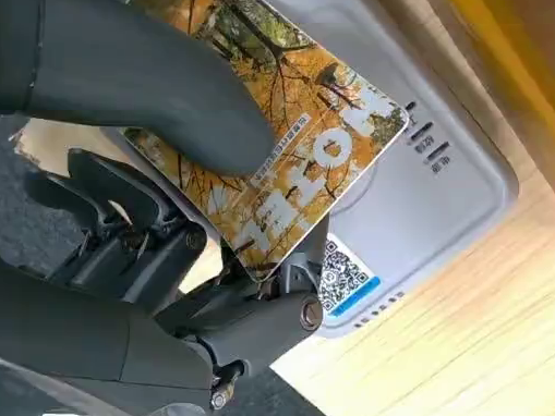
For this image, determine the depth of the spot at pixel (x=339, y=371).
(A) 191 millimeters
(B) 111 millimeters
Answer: (A) 191 millimeters
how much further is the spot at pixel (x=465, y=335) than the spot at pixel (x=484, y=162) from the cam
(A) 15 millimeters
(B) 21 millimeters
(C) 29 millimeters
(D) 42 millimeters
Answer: (D) 42 millimeters
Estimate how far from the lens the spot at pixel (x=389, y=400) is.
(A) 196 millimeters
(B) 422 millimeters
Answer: (A) 196 millimeters
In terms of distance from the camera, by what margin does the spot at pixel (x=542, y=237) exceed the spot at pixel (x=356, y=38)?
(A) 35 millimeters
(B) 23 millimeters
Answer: (A) 35 millimeters
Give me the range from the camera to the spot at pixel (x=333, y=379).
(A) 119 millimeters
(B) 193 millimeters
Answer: (B) 193 millimeters
